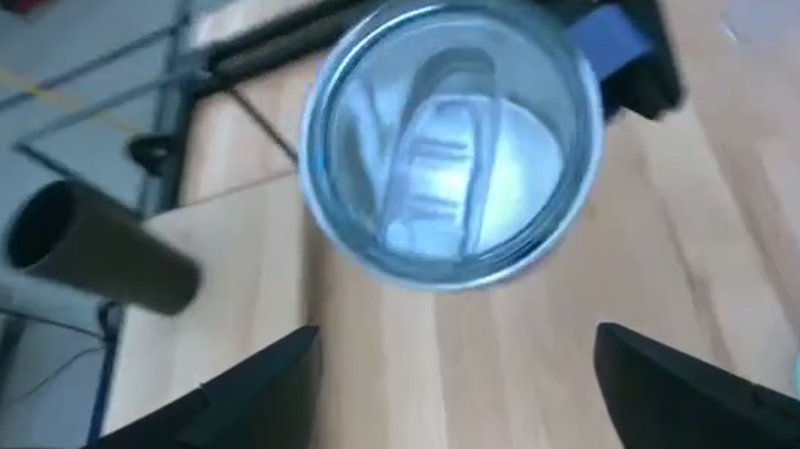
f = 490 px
The approach-axis offset between the TCP and the dark tumbler is 23 cm.
The lateral move that lines the hand up with the dark tumbler is 24 cm left.
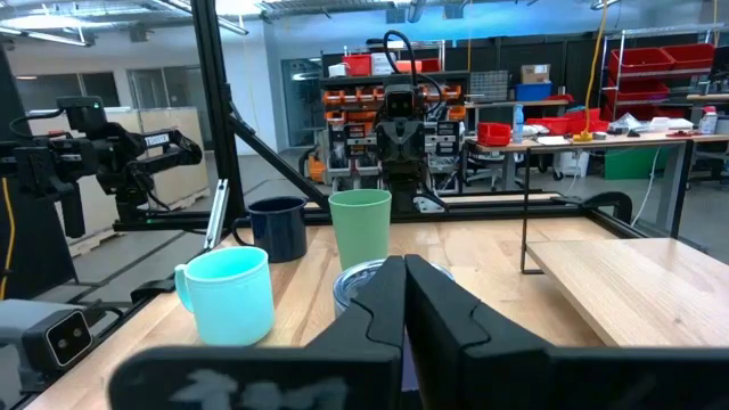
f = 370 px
The approach-axis offset between the TCP and the cyan mug @ x=223, y=279 is 21 cm.
The lateral move that lines the hand up with the cyan mug @ x=223, y=279 is 15 cm left.
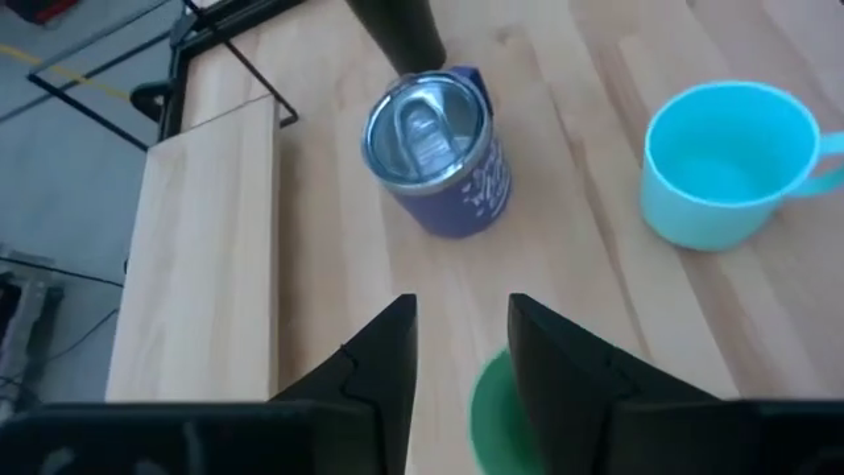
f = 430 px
The approach-axis offset between the TCP and the handle @ x=824, y=184 is 17 cm.
The lateral move that lines the hand up with the dark tumbler is 3 cm left.
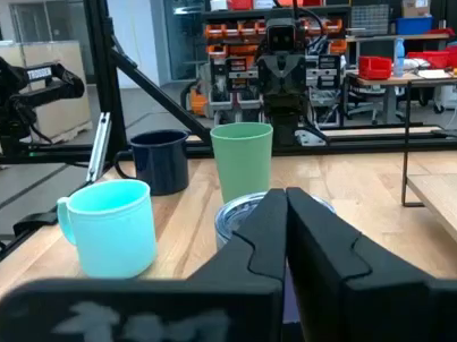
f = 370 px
The approach-axis offset between the TCP and the cyan mug @ x=106, y=212 is 21 cm.
The lateral move that lines the hand up with the cyan mug @ x=106, y=212 is 15 cm left.
